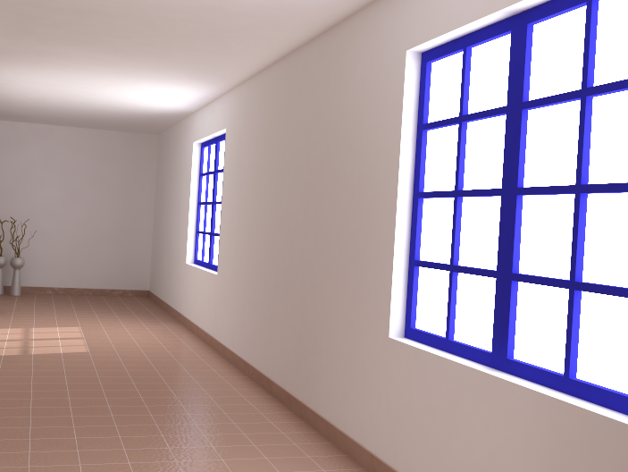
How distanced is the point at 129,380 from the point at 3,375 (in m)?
0.92

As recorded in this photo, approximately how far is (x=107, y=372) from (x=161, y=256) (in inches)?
201

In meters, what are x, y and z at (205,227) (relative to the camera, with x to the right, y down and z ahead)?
(-1.24, -0.10, 8.96)

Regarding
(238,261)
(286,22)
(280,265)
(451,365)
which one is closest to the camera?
(451,365)

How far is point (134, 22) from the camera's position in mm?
5151

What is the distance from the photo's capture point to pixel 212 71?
667 centimetres

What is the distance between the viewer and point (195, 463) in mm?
4028

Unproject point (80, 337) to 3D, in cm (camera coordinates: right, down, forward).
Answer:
(-231, 100, 781)

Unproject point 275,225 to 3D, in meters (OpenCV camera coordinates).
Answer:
(-0.29, -0.08, 5.94)

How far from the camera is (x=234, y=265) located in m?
7.08

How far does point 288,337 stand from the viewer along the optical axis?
5.50 meters

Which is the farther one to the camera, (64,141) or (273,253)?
(64,141)

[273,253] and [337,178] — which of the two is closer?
[337,178]

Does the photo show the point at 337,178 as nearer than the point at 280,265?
Yes

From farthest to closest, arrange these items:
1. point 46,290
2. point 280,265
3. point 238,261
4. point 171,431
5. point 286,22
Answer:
point 46,290
point 238,261
point 280,265
point 286,22
point 171,431

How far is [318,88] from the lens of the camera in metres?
5.18

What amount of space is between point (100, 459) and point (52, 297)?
7758 mm

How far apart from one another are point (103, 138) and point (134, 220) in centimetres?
132

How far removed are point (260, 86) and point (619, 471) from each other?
480 cm

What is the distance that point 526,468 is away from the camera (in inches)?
112

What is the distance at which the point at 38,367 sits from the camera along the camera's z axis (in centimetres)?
618

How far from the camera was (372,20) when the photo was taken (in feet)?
14.4

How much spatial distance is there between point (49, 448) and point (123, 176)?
27.1ft
